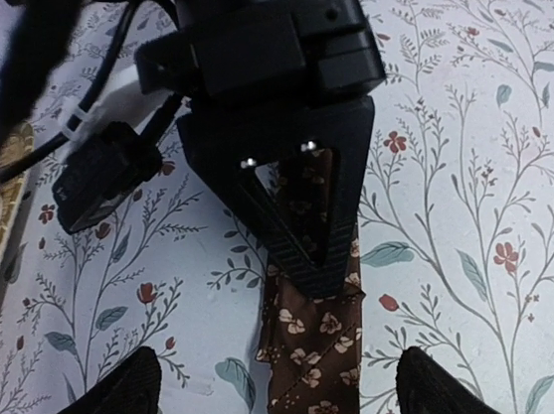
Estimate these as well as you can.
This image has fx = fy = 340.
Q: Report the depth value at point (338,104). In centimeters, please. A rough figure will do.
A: Point (338,104) lies at roughly 10 centimeters from the camera.
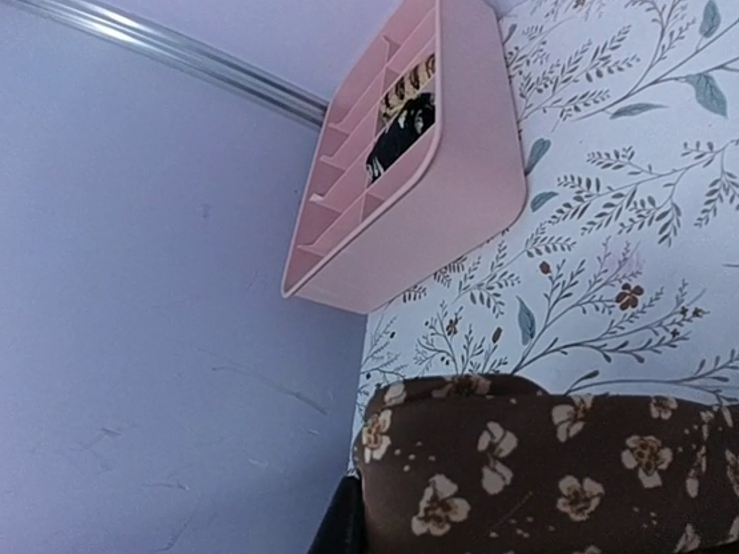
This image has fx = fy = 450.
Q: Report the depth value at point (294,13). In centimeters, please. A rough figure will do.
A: Point (294,13) lies at roughly 46 centimeters from the camera.
